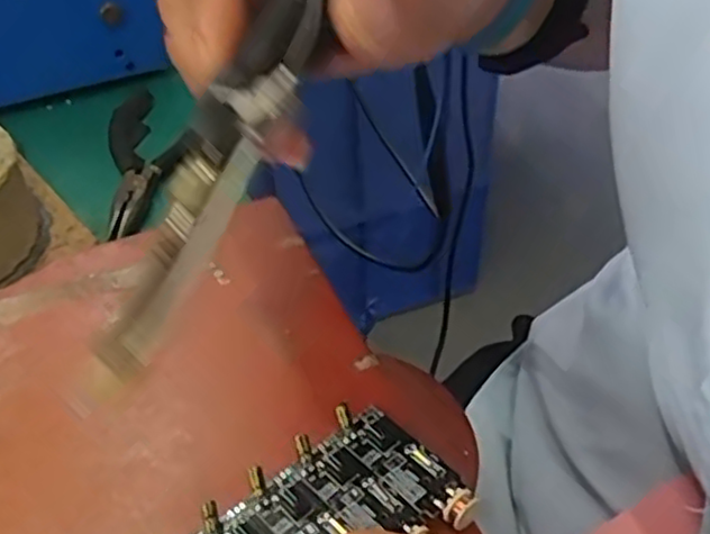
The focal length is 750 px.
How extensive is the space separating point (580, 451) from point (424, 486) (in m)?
0.140

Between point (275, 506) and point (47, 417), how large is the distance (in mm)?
79

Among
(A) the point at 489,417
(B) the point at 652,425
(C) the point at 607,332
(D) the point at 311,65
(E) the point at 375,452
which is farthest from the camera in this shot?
(A) the point at 489,417

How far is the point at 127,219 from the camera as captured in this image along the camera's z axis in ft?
1.123

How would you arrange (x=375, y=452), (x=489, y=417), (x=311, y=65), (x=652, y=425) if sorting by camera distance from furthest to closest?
(x=489, y=417) > (x=652, y=425) > (x=375, y=452) > (x=311, y=65)

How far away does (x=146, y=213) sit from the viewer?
35.4 centimetres

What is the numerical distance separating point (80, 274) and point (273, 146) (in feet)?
0.423

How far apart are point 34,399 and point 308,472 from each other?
91mm

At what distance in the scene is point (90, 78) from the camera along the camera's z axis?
43.1 cm

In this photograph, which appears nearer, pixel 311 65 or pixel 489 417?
pixel 311 65

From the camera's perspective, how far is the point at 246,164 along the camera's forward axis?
17.3cm

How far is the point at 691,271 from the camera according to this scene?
217mm

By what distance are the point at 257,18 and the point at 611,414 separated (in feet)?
0.708

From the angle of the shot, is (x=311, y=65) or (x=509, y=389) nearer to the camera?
(x=311, y=65)

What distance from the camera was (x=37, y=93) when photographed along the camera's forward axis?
0.419 m

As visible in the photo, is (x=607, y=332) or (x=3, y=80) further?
(x=3, y=80)

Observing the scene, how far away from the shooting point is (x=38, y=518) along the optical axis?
0.638 feet

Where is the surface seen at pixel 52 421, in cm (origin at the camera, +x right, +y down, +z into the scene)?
(-9.2, 4.7, 21.8)

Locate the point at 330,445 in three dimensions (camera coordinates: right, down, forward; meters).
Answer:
(-0.007, 0.051, 0.210)

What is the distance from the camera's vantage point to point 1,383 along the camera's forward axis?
0.229 meters

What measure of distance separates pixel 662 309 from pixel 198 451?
14.5cm

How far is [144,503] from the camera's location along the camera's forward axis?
0.200 metres

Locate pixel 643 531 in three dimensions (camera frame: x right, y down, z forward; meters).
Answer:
(0.101, 0.094, 0.275)
